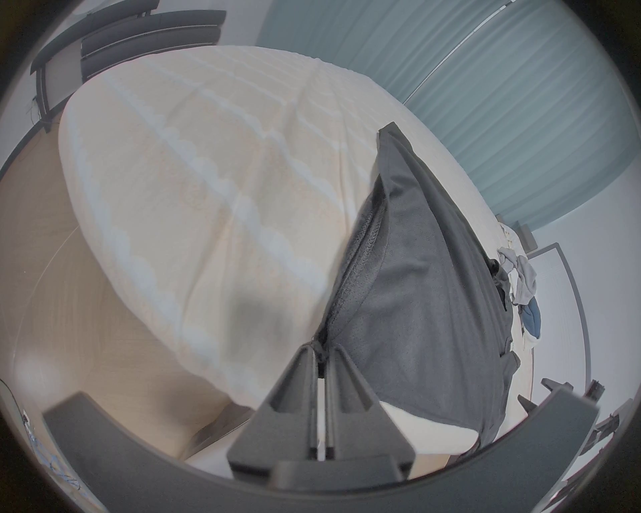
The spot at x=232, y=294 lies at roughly 8.9 cm from the camera.
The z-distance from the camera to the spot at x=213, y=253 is 9.1 cm.
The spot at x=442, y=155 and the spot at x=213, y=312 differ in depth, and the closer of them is the spot at x=213, y=312.
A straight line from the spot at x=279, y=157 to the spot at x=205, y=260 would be 10.7 cm long.
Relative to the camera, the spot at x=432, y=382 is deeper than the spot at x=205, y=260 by 4.7 cm.
